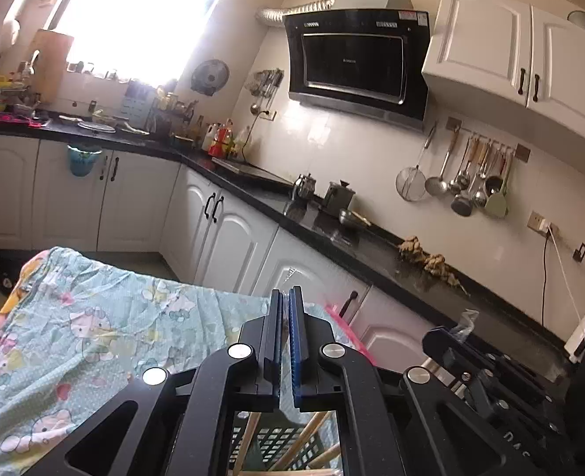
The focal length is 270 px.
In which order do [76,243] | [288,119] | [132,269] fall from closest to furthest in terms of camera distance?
1. [76,243]
2. [132,269]
3. [288,119]

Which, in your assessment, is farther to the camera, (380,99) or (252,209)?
(380,99)

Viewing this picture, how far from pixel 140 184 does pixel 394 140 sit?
1.336 meters

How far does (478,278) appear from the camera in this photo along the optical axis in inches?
38.22

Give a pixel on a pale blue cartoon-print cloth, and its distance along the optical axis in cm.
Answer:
(84,307), 37.2 cm

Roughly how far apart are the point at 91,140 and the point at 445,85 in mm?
1579

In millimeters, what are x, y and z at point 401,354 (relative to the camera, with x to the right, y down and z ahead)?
(305, 321, 658)

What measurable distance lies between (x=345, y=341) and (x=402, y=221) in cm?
77.6

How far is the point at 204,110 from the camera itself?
1.804 m

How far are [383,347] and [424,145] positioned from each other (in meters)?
0.938

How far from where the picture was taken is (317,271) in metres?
0.845

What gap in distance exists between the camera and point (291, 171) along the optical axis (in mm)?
1624

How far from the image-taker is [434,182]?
3.581ft

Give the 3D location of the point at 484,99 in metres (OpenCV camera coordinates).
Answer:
(0.754, -0.530, 0.754)

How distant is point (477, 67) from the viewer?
0.691m

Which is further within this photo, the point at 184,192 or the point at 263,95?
the point at 263,95

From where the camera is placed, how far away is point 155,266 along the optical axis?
1.442 meters

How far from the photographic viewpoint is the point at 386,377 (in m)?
0.076
